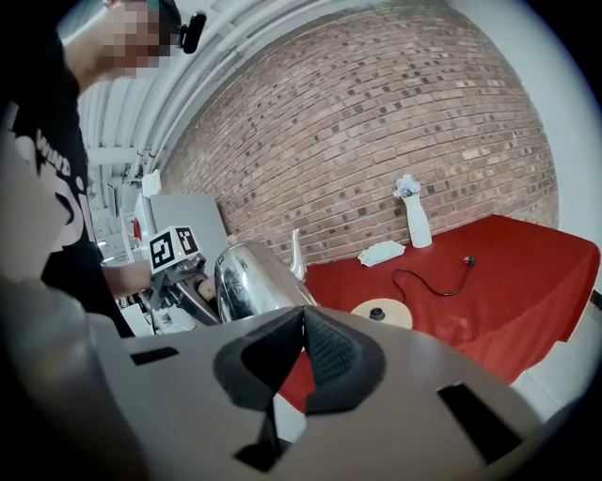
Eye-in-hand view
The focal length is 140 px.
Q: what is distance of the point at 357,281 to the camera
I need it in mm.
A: It's about 522 mm away.
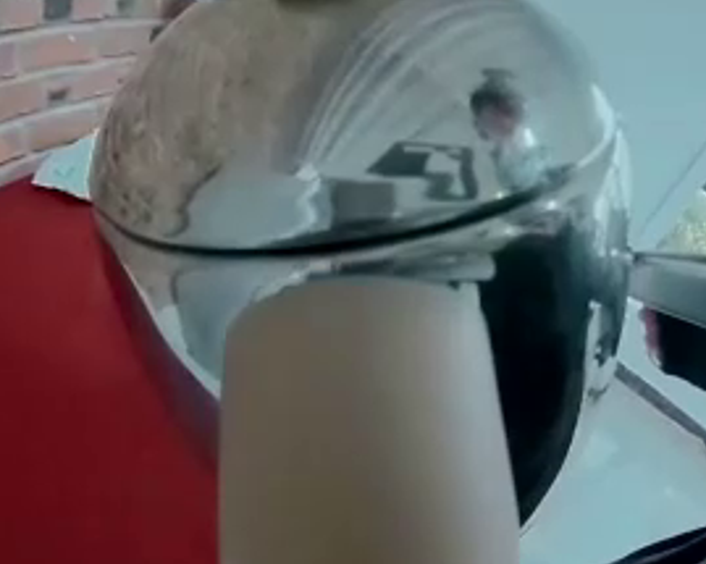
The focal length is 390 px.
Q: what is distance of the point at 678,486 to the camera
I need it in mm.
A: It's about 1358 mm away.
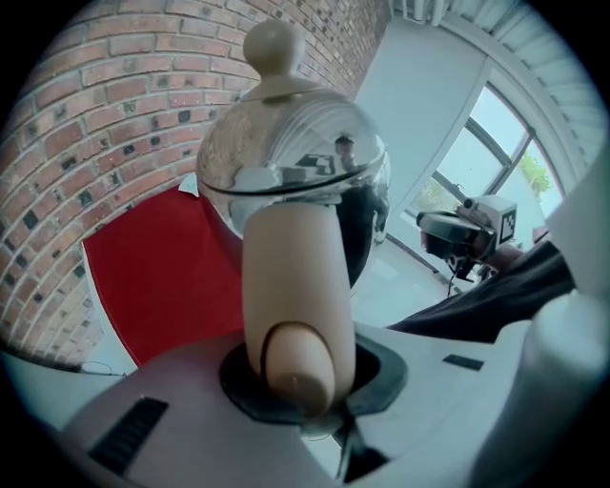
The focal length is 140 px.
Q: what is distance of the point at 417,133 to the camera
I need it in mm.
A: It's about 1045 mm away.
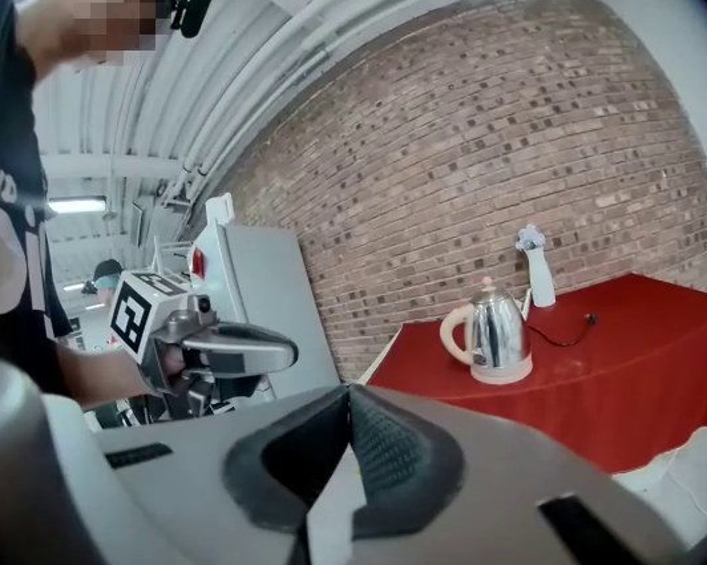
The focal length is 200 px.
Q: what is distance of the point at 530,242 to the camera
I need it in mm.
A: It's about 640 mm away.
